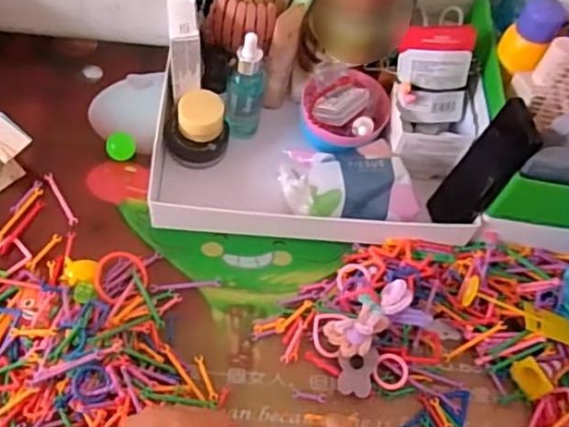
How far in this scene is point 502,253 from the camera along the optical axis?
0.59m

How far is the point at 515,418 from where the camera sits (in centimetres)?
53.0

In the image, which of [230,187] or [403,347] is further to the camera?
[230,187]

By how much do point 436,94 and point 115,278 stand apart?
339 millimetres

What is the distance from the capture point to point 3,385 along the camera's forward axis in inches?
18.87

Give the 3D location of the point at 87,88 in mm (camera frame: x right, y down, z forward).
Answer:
(-212, -135, 653)

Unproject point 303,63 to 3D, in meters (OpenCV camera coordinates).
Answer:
(0.019, -0.157, 0.652)

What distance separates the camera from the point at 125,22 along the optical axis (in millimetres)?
663

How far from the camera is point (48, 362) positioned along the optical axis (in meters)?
0.47

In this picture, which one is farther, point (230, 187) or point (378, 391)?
point (230, 187)

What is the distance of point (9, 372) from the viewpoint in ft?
1.58

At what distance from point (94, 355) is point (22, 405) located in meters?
0.07

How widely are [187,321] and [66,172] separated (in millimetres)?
195

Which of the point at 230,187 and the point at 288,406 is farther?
the point at 230,187

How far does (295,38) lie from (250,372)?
11.97 inches

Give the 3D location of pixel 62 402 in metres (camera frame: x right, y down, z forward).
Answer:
(-0.174, 0.148, 0.470)

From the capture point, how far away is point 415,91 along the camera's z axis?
58.7 centimetres

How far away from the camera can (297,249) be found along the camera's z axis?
592 millimetres

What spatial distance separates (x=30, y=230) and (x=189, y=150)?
0.552ft

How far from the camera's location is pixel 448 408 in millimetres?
522

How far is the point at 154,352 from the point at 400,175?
267mm
